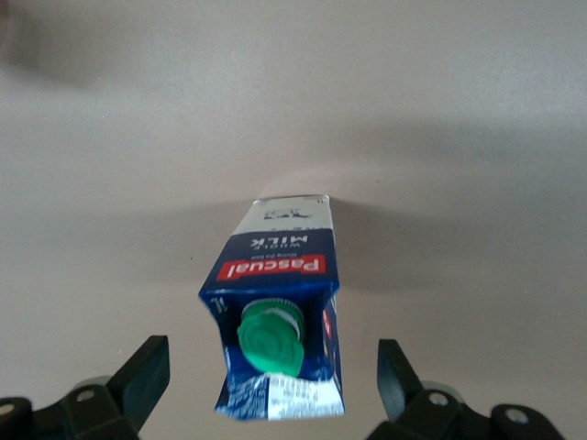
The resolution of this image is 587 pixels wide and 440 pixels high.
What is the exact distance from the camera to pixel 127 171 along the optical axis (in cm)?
34.9

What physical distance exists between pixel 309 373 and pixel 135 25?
12.65 inches

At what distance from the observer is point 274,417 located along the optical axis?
6.83 inches

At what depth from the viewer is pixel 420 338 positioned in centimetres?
38.7

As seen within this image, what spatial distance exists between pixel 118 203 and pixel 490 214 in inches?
14.57

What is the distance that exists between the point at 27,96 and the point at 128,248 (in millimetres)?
171

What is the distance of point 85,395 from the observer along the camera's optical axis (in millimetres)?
103

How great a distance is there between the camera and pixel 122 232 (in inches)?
14.47

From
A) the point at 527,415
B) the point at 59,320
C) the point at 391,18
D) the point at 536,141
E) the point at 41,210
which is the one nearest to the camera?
the point at 527,415

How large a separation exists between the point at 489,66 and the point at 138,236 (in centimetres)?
36.9

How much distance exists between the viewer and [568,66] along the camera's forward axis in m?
0.305

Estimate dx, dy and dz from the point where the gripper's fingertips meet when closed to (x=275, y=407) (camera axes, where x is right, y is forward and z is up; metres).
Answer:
(0.000, 0.008, -0.027)

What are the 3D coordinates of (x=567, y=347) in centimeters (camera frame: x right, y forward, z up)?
(29.4, 38.2, -13.5)

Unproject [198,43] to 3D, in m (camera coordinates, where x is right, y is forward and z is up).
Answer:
(-0.087, 0.313, 0.160)

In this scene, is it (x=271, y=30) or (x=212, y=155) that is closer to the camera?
(x=271, y=30)

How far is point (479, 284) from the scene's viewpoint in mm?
366

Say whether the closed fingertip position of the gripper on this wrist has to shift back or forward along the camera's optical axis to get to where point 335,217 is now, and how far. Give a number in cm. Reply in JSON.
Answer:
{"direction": "forward", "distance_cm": 18.9}

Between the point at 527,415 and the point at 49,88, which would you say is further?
the point at 49,88

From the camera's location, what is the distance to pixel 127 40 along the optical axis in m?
0.315

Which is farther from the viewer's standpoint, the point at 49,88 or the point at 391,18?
the point at 49,88

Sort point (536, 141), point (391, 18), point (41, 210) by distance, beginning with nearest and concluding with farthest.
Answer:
1. point (391, 18)
2. point (536, 141)
3. point (41, 210)

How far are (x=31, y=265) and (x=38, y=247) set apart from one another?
0.024m

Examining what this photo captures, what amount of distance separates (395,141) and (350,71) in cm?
7.5

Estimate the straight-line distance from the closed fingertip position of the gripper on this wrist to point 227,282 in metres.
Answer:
0.042

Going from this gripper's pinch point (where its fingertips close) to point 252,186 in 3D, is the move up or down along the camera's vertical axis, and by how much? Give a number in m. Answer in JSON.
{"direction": "up", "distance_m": 0.099}

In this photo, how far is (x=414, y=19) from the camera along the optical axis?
0.985 ft

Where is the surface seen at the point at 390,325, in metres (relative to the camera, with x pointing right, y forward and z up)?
(0.102, 0.384, -0.111)
